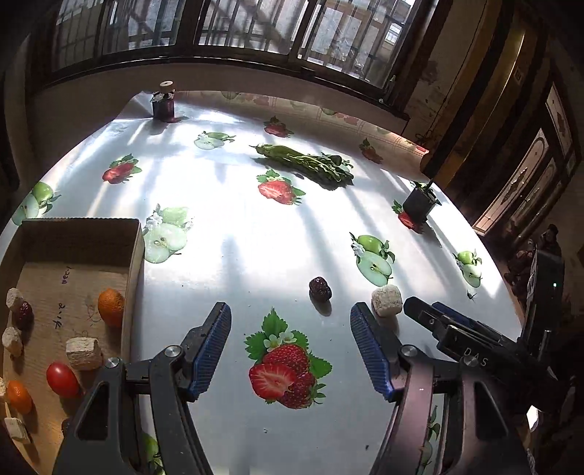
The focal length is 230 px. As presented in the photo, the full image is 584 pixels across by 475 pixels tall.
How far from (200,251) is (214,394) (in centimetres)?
14.4

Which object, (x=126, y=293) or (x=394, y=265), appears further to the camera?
(x=394, y=265)

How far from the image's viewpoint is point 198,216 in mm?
257

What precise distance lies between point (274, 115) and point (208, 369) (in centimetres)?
58.3

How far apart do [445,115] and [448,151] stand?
0.259 meters

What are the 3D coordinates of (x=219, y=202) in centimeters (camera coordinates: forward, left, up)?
(28.4, 9.5, 4.6)

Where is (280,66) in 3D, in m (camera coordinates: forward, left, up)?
(0.951, 0.061, 0.914)

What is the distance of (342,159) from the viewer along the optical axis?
500mm

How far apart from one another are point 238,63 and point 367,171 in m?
0.913

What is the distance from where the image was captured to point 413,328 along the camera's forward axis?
0.768ft

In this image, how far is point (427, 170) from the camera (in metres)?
1.264

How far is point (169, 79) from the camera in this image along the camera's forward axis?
82.9 cm

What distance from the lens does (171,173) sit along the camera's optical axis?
0.300 metres

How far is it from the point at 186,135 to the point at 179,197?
8.27 inches

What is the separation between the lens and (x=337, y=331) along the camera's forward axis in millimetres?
208

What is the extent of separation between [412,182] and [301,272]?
1.612 feet

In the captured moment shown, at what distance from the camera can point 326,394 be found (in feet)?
0.529

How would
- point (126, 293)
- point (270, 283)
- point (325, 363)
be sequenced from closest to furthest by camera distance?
point (126, 293)
point (325, 363)
point (270, 283)

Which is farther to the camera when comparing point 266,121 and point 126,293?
point 266,121

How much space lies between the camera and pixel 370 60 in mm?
969

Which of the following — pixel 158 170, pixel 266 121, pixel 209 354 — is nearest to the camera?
pixel 209 354

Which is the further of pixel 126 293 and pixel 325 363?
pixel 325 363

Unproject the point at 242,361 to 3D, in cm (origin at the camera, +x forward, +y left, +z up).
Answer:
(16.5, 4.2, -10.3)
